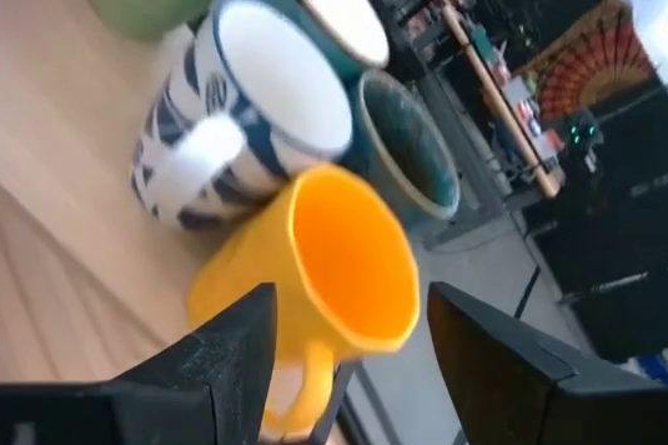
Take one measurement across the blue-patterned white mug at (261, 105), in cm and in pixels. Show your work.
True size ≈ 12.1 cm
Opposite edges: (184, 226), (306, 36)
Apparent size = √((306 − 184)² + (226 − 36)²) = 226 px
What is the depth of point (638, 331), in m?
3.880
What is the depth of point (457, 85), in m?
2.913
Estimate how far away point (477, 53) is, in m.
2.339
